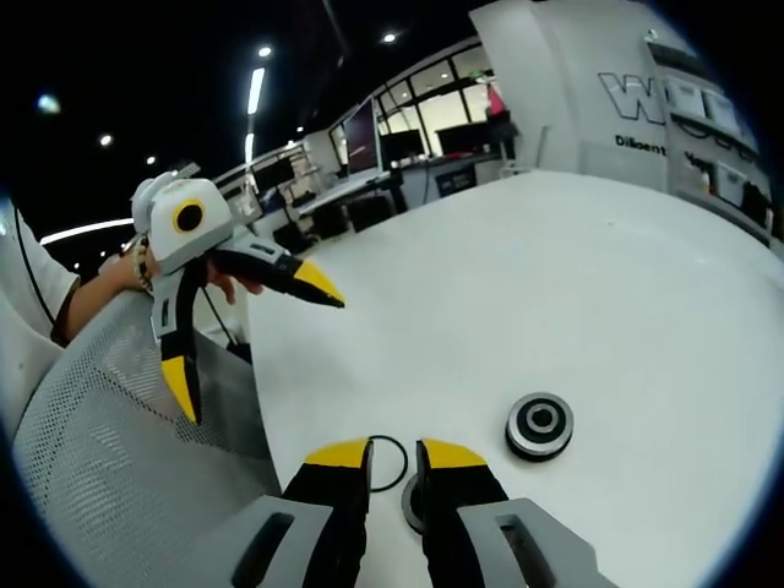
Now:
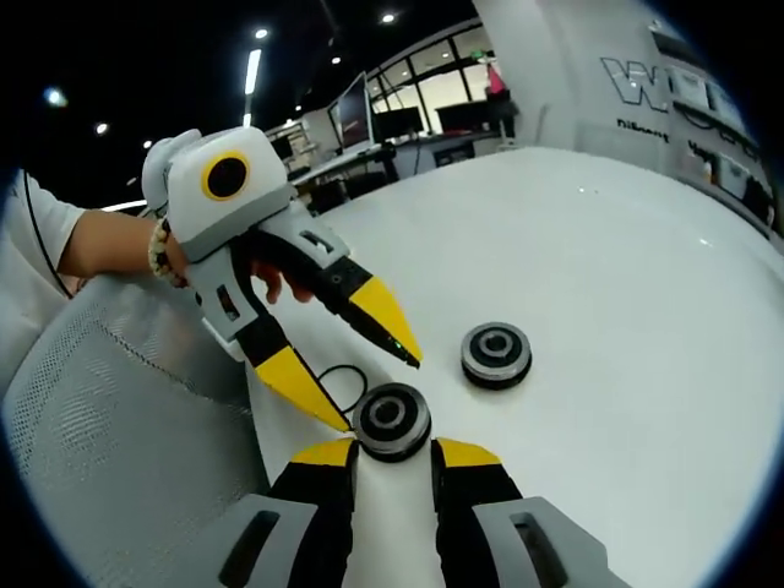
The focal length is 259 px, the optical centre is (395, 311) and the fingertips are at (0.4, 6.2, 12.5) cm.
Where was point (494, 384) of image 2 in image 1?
[538, 457]
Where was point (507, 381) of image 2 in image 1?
[551, 454]
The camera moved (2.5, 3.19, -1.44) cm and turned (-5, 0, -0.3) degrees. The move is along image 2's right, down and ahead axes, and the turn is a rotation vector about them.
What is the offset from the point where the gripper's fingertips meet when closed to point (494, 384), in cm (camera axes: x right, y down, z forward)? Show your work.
In image 1: (538, 457)
Lens distortion: too large to triangulate
Depth by eye ≈ 13.5 cm
Right of the camera ≈ 5.6 cm
Down from the camera ≈ 4.1 cm
Offset = (right, down, depth) - fingertips = (5.6, 4.1, 13.5) - (0.4, 6.2, 12.5) = (5.2, -2.1, 1.0) cm
Between the fingers? no
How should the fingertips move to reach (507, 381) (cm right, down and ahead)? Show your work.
In image 1: (551, 454)
Lens distortion: too large to triangulate
Depth by eye ≈ 13.2 cm
Right of the camera ≈ 6.3 cm
Down from the camera ≈ 3.9 cm
Offset = (right, down, depth) - fingertips = (6.3, 3.9, 13.2) - (0.4, 6.2, 12.5) = (5.9, -2.3, 0.7) cm
Between the fingers? no
